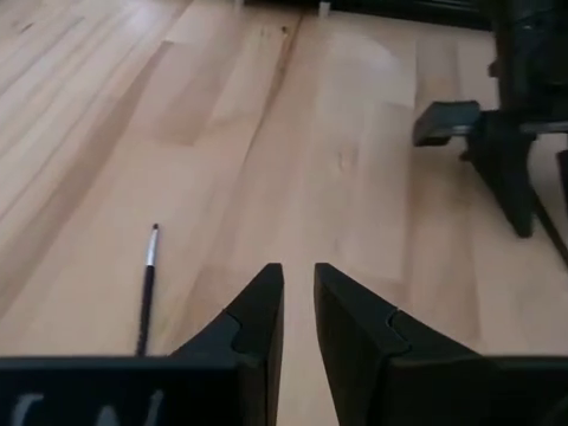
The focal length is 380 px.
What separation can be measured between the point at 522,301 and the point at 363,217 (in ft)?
0.390

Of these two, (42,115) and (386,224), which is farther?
(42,115)

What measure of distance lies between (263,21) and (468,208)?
0.321m

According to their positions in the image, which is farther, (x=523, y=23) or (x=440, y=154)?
(x=440, y=154)

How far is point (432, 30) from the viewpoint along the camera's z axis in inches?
18.30

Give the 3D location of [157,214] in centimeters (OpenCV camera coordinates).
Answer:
(-9.6, 0.1, 28.7)

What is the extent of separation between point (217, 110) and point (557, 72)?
26.2 cm

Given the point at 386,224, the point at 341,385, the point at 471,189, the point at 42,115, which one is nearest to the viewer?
the point at 341,385

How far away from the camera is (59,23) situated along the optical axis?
1.443 feet

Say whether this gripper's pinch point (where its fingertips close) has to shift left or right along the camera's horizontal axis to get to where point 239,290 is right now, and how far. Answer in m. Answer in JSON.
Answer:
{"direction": "left", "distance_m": 0.034}

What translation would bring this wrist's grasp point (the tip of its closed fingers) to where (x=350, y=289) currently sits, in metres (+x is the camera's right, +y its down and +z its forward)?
(0.010, -0.003, -0.023)

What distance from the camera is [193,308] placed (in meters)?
0.246

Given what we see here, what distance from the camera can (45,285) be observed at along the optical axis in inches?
9.76

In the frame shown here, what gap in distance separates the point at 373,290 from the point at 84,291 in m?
0.193

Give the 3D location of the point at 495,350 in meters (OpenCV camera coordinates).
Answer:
(0.131, 0.086, 0.242)

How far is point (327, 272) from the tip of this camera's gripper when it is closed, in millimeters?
15

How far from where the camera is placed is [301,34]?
0.445 metres

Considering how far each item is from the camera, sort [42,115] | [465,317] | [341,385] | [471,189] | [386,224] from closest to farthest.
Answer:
[341,385] < [465,317] < [386,224] < [471,189] < [42,115]

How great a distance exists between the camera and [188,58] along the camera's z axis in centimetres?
40.8

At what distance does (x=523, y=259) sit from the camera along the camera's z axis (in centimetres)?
28.3

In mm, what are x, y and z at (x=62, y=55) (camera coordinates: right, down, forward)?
(-241, -171, 402)

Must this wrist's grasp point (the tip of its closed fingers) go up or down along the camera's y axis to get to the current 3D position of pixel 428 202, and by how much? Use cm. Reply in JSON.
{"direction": "up", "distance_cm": 2.8}

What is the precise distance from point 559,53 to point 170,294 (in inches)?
11.61

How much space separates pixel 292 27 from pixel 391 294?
1.119 ft

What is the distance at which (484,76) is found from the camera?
416 millimetres

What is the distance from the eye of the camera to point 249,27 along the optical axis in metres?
0.451

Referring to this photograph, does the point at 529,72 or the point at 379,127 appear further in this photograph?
the point at 379,127
